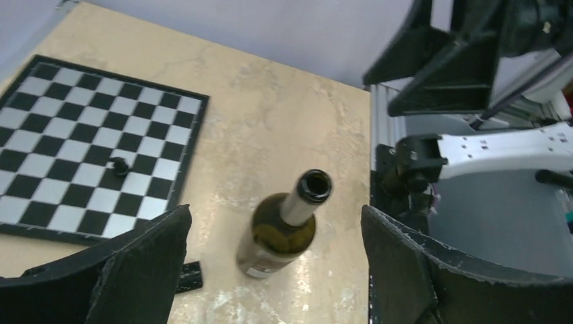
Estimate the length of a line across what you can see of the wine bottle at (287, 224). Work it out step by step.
Real size ≈ 6.9 cm
Edges: (256, 210), (314, 236)
Size in pixels = √((314 − 256)² + (236 − 210)²) = 64 px
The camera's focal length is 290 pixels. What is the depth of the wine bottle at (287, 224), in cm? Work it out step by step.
Distance = focal length × real size / size in pixels = 290 × 6.9 / 64 = 31.3 cm
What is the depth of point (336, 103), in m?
0.69
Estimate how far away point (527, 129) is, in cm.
82.3
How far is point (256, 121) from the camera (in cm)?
60.5
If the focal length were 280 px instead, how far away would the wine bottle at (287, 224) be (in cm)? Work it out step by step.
Distance = focal length × real size / size in pixels = 280 × 6.9 / 64 = 30.2 cm
